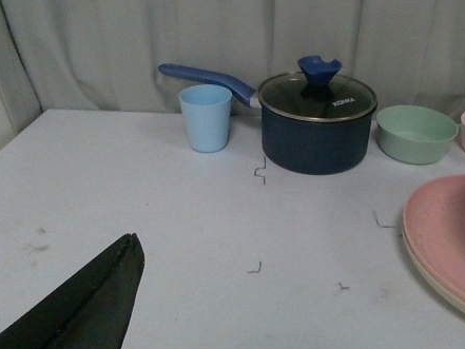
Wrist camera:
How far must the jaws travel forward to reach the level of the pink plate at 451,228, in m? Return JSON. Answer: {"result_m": 0.293}
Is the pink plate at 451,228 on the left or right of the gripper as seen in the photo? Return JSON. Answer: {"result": "right"}
